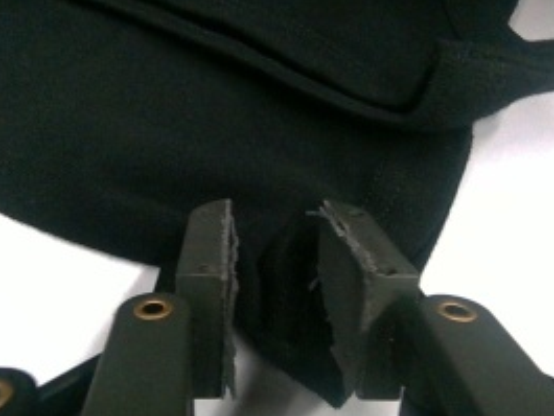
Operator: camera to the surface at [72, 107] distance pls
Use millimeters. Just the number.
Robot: 110
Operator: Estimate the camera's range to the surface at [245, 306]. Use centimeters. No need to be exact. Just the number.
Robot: 9
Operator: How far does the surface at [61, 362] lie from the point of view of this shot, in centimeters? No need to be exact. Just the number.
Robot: 10
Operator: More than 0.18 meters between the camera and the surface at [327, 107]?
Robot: nope
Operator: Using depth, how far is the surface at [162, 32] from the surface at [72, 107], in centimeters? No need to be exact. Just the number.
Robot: 3
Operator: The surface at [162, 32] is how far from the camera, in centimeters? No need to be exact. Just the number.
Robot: 13
